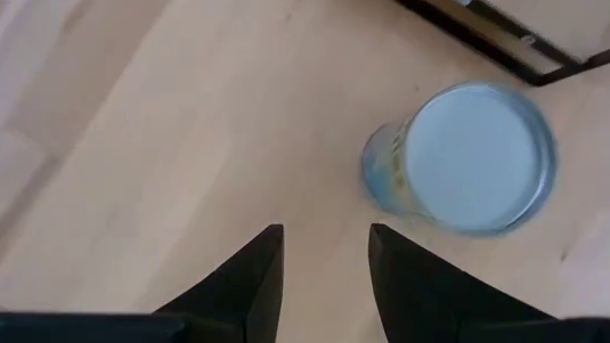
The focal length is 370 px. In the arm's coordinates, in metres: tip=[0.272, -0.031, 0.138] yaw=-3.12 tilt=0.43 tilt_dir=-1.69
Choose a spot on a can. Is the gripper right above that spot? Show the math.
Can: pixel (458, 162)
Spot straight below the gripper: (292, 218)
Offset right in the image: about 0.065 m
Offset up in the image: about 0.028 m
Image right, in the arm's axes = (cos(yaw), sin(yaw)) = (cos(-3.12), sin(-3.12)) = (-1.000, -0.022)
Image up, in the arm's axes = (-sin(yaw), cos(yaw)) = (0.022, -1.000)
Move = offset right * image right + offset up * image up = 0.065 * (-1.000, -0.022) + 0.028 * (0.022, -1.000) = (-0.064, -0.029) m
Target = tip + move = (0.272, -0.031) + (-0.064, -0.029) = (0.208, -0.060) m
Length of the move = sqrt((-0.064)^2 + (-0.029)^2) = 0.070 m
Lined up (within 0.02 m)? 0.070 >= 0.02, so no
